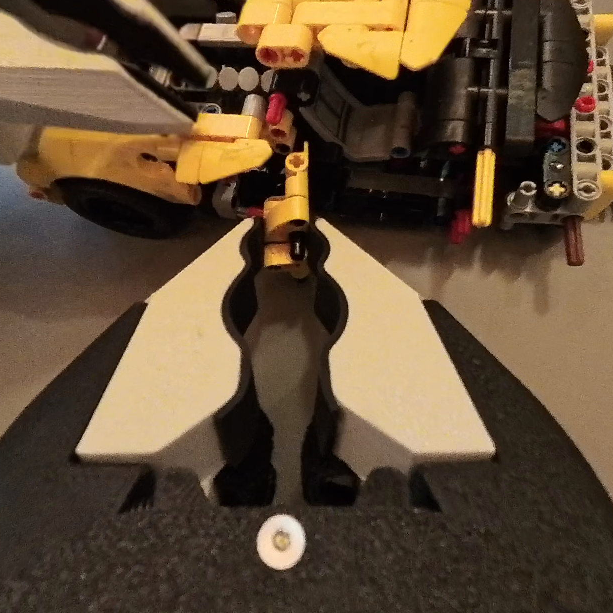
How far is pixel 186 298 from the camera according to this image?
9.5 centimetres

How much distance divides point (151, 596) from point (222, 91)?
0.139 m

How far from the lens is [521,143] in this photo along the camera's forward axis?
0.112 metres

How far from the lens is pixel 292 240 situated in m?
0.131

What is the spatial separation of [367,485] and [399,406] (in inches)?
0.64

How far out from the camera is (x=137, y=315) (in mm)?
90

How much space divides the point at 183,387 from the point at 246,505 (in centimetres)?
8.6

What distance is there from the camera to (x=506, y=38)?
11.8 cm

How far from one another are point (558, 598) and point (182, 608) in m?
0.042

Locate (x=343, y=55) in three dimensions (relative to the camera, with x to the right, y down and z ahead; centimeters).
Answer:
(0.9, -6.6, 9.9)

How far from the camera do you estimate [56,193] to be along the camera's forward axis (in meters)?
0.149

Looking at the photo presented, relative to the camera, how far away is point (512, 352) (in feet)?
0.472

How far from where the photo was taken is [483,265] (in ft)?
0.498

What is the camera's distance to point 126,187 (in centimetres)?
14.1

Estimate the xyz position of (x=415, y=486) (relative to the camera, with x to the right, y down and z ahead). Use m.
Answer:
(0.016, 0.027, 0.067)

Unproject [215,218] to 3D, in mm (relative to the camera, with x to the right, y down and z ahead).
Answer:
(-41, -40, 173)
